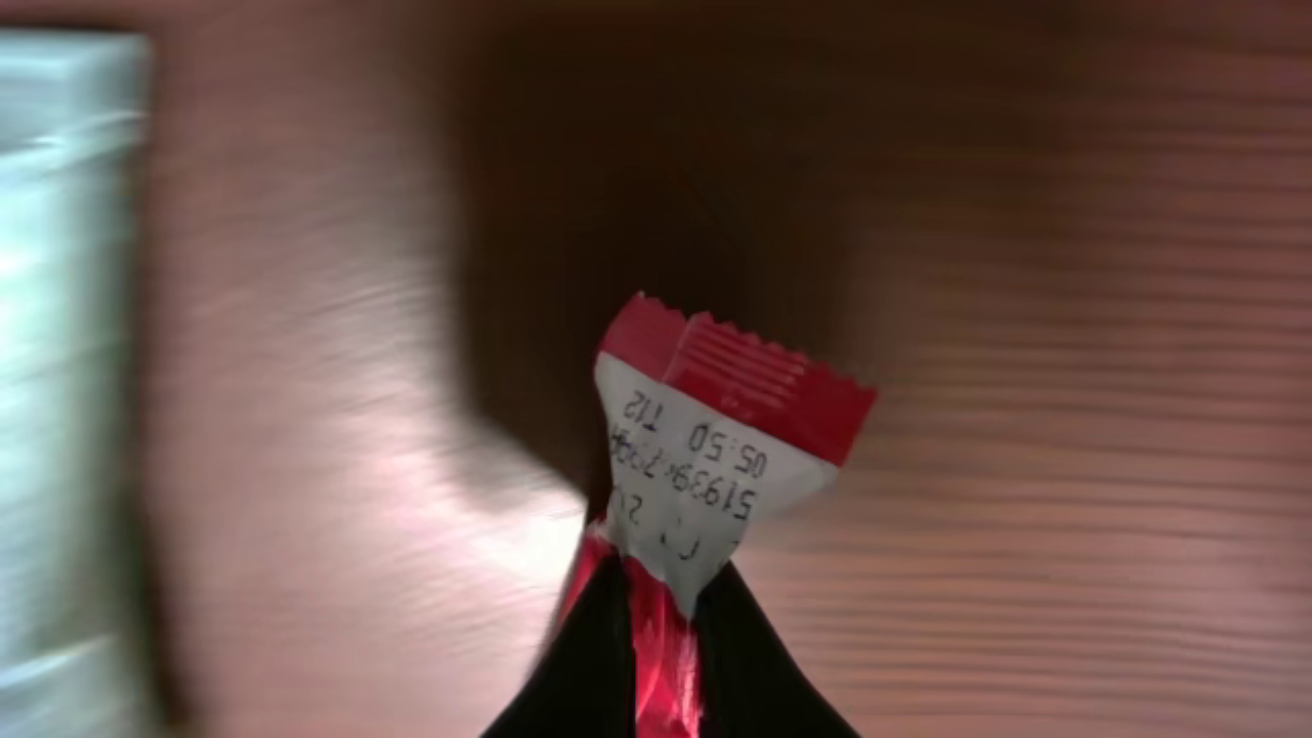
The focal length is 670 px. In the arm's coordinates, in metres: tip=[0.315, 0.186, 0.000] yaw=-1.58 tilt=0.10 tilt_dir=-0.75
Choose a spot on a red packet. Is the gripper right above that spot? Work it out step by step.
Red packet: at (734, 417)
Going straight down, the gripper lands at: (648, 610)
Gap right in the picture ≈ 0.009 m
Gap up in the picture ≈ 0.034 m
Picture right, in the arm's axes = (cos(yaw), sin(yaw)) = (cos(-1.58), sin(-1.58)) = (-0.009, -1.000)
Picture up, in the arm's axes = (-sin(yaw), cos(yaw)) = (1.000, -0.009)
Move = gap right · picture right + gap up · picture up = 0.009 · (-0.009, -1.000) + 0.034 · (1.000, -0.009) = (0.034, -0.009) m
Target = tip + move = (0.315, 0.186) + (0.034, -0.009) = (0.349, 0.177) m
Distance to move = √(0.034² + (-0.009)²) = 0.035 m
Lined up (within 0.02 m)? 0.035 ≥ 0.02, so no
